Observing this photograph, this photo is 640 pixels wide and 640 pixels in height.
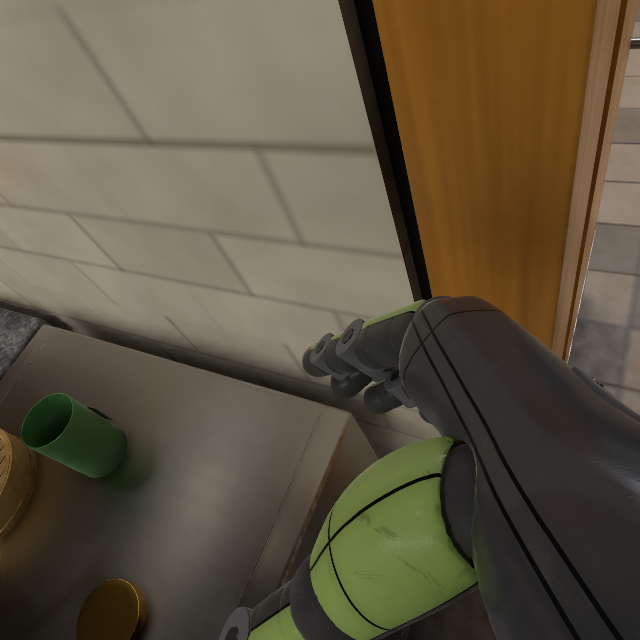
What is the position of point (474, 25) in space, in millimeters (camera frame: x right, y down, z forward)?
(65, -123, 215)

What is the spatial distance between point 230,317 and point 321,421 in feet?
0.556

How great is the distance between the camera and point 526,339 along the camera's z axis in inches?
4.50

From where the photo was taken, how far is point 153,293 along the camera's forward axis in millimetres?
658

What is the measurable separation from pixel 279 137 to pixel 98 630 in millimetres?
550

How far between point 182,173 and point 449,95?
23.5 cm

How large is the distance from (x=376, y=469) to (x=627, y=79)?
2515mm

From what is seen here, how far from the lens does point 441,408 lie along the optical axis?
109 mm

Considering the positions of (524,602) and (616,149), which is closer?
(524,602)

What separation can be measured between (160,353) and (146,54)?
641mm

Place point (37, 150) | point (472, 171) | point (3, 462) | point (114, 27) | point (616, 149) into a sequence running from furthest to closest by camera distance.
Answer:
1. point (616, 149)
2. point (3, 462)
3. point (37, 150)
4. point (114, 27)
5. point (472, 171)

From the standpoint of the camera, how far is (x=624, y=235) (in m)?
1.667

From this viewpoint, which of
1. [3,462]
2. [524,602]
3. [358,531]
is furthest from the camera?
[3,462]

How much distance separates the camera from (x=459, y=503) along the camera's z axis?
9.1 cm

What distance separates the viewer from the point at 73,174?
1.569 feet

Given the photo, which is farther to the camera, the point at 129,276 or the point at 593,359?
the point at 593,359

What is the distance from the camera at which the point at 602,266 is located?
1.628 metres

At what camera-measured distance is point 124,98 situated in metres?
0.358

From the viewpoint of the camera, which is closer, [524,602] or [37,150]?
[524,602]

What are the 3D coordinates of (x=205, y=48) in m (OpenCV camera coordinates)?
(-0.065, -0.155, 0.293)

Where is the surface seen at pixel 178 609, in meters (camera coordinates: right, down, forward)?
(-0.154, 0.315, 0.557)

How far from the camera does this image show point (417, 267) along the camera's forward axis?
41.5 cm

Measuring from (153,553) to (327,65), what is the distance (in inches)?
22.12
